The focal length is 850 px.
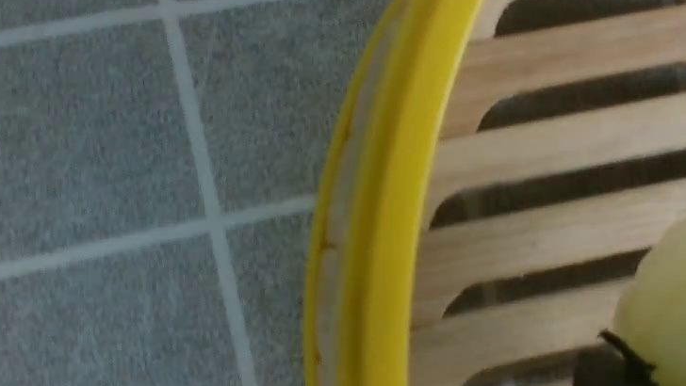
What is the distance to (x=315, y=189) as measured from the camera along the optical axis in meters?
0.160

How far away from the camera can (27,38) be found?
15.6 centimetres

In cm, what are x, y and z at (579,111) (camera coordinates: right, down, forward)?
(4.2, -1.5, 15.1)

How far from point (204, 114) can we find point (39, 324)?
4.8 centimetres

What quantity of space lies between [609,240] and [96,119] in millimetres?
94

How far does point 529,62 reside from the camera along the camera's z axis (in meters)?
0.146

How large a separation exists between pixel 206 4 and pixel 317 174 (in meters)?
0.038

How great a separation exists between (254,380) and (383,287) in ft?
0.219

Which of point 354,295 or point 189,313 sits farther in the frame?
point 189,313

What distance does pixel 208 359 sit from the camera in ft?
0.516

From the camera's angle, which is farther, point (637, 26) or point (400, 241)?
point (637, 26)

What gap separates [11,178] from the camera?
154 mm

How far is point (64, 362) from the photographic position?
153 millimetres

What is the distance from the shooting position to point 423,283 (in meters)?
0.141

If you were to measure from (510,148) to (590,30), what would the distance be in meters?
0.026

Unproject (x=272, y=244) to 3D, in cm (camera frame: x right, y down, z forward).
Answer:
(-1.3, 1.0, 16.0)

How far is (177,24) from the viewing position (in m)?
0.159

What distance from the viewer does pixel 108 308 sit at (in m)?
0.155

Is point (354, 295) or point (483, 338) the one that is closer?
point (354, 295)

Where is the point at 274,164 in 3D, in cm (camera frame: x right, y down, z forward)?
(-1.3, -0.5, 16.0)

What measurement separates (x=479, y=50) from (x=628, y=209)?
3.8cm
